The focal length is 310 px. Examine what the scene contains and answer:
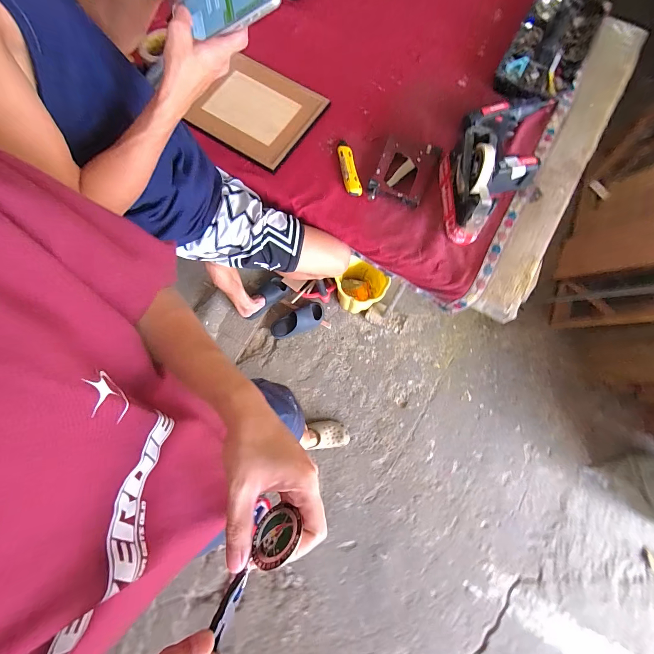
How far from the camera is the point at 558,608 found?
3.680ft

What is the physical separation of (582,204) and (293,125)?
1.590 meters

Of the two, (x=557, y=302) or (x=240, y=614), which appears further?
(x=557, y=302)

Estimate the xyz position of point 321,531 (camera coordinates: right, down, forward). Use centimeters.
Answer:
(-0.5, 16.4, 24.7)

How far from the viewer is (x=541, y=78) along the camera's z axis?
73.2cm

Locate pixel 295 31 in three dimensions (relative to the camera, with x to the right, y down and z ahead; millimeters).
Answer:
(-85, -802, 836)

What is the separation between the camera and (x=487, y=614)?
112.8 cm

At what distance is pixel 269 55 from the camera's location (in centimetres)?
81.2

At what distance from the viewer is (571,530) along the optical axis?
1190 millimetres

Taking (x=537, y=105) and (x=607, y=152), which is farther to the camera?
(x=607, y=152)

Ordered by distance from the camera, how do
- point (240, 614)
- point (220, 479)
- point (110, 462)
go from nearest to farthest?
point (110, 462) → point (220, 479) → point (240, 614)

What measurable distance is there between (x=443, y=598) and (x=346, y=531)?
1.388 feet

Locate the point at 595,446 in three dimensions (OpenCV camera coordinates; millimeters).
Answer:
(1173, 522, 1341)

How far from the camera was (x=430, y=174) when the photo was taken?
0.702m

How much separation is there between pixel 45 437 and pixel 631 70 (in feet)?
4.362

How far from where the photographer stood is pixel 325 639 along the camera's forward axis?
113.4cm

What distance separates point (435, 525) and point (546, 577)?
43.2 centimetres

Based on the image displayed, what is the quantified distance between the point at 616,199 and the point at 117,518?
206.7 centimetres

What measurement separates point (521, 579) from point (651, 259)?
4.221 feet

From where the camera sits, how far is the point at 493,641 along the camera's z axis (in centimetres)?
112.5

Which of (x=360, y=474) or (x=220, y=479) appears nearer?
(x=220, y=479)

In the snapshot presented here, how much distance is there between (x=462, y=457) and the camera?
124.6 centimetres

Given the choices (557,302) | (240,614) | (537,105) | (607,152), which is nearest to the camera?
(537,105)
